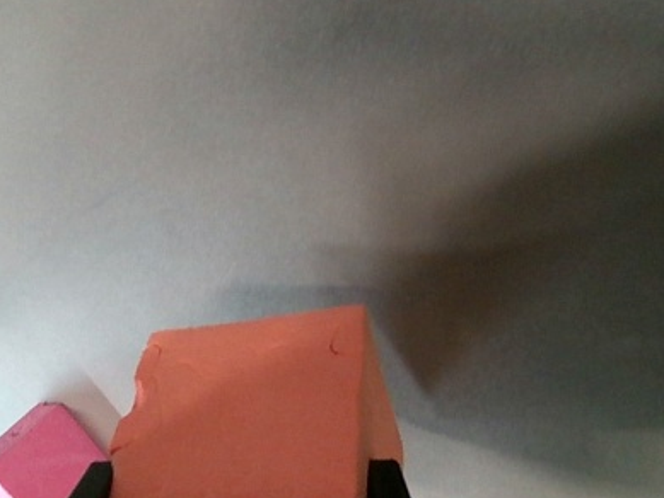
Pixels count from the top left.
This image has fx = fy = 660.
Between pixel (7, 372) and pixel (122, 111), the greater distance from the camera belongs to pixel (7, 372).
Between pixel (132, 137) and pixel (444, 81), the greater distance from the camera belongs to pixel (132, 137).
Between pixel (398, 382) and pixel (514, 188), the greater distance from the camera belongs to pixel (398, 382).
